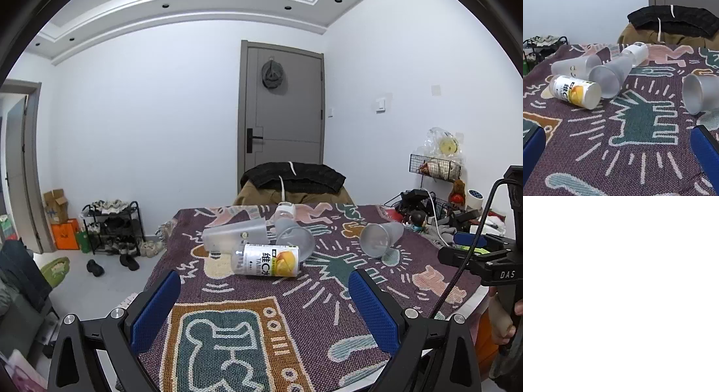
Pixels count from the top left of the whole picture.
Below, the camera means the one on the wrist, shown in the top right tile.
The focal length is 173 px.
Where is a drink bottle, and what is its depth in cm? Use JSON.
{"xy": [576, 92], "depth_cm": 37.1}
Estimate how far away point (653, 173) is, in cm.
23.6
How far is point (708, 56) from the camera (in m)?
0.572
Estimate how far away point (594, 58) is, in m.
0.484
